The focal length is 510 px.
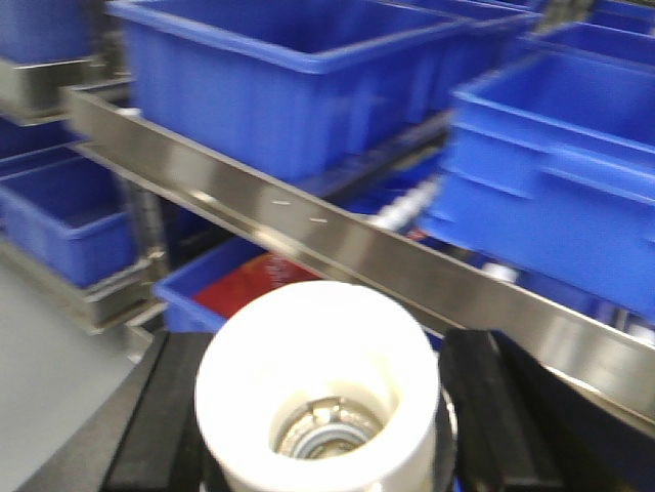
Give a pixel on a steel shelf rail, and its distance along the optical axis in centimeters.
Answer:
[358,251], 60.0 centimeters

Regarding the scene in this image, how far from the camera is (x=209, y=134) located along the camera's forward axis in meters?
0.70

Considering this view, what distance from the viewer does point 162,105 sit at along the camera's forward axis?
73.7 centimetres

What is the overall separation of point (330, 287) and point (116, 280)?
1399mm

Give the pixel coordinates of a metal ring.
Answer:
(322, 432)

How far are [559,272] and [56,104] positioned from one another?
101.1 centimetres

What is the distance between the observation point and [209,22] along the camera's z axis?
83.2 cm

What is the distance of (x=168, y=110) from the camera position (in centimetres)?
73.4

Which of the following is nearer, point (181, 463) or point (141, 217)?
point (181, 463)

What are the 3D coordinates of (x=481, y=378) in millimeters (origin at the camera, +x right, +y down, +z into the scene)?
(29, 28, 97)

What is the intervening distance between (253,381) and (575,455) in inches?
2.35

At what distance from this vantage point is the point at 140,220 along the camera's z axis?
1.11 meters

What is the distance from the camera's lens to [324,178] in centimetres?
67.4

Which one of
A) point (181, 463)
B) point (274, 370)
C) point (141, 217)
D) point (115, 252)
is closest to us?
point (181, 463)

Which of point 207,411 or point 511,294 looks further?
point 511,294

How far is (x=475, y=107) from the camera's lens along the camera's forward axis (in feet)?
1.64

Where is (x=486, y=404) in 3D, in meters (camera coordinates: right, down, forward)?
(0.028, 0.031, 0.091)

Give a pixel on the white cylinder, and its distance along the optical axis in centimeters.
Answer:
(318, 359), 11.5 centimeters

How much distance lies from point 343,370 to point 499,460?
0.139ft

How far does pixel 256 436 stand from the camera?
0.10 meters
